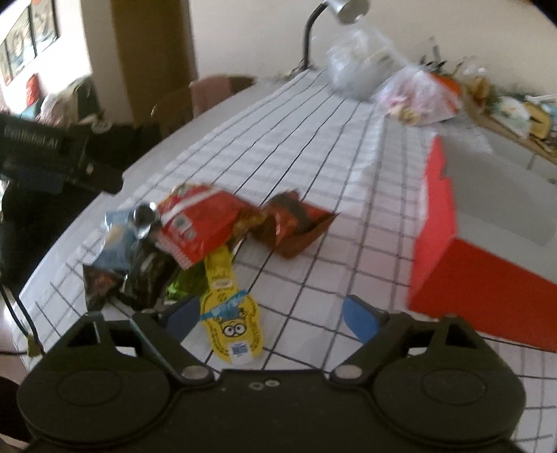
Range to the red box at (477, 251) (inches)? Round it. 6
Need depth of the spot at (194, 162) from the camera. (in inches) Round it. 17
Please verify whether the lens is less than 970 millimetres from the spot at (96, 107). No
